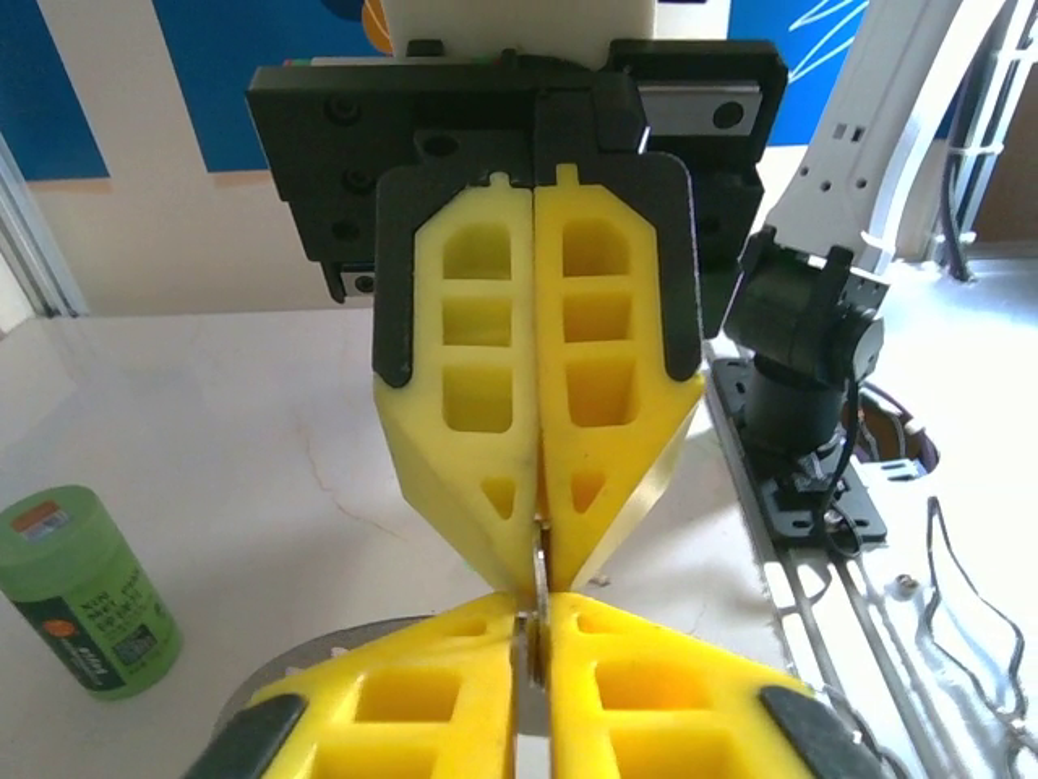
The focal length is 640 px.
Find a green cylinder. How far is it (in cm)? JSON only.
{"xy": [73, 576], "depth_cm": 28.4}
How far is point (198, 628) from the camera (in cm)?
36.0
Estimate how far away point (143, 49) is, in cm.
62.5
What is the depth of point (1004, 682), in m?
0.308
